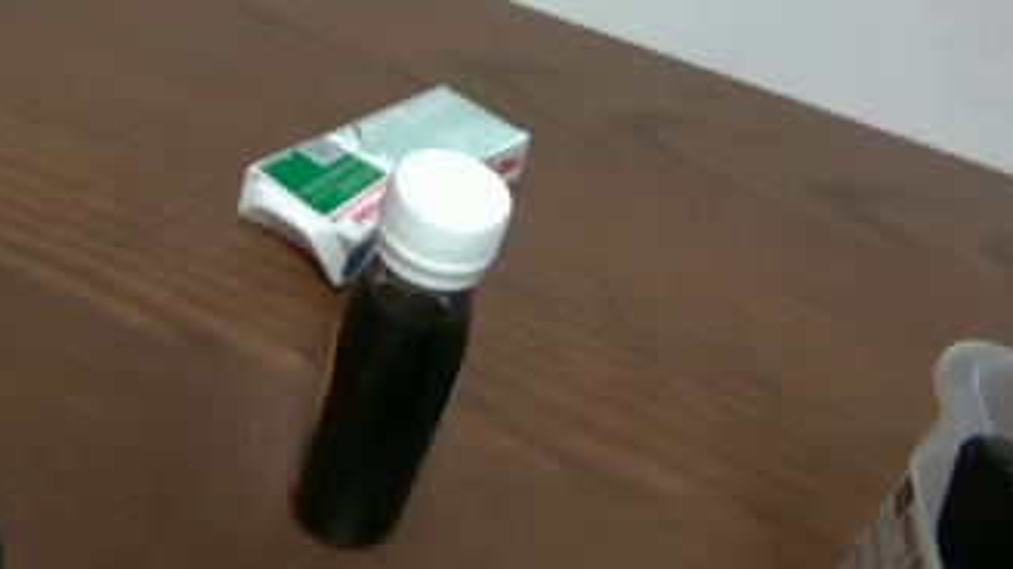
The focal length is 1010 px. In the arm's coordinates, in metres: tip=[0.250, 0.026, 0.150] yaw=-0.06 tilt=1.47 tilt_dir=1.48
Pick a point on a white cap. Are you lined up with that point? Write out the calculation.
White cap: pixel (446, 214)
Spot straight below the gripper: below the picture
Error right in the picture ≈ 0.019 m
Error up in the picture ≈ 0.122 m
Picture right, in the arm's axes = (cos(yaw), sin(yaw)) = (cos(-0.06), sin(-0.06)) = (0.998, -0.060)
Picture up, in the arm's axes = (-sin(yaw), cos(yaw)) = (0.060, 0.998)
Move = error right × picture right + error up × picture up = 0.019 × (0.998, -0.060) + 0.122 × (0.060, 0.998) = (0.026, 0.121) m
Target = tip + move = (0.250, 0.026) + (0.026, 0.121) = (0.276, 0.147) m
Length of the move = √(0.026² + 0.121²) = 0.124 m
Lined up (within 0.02 m)? 0.124 ≥ 0.02, so no
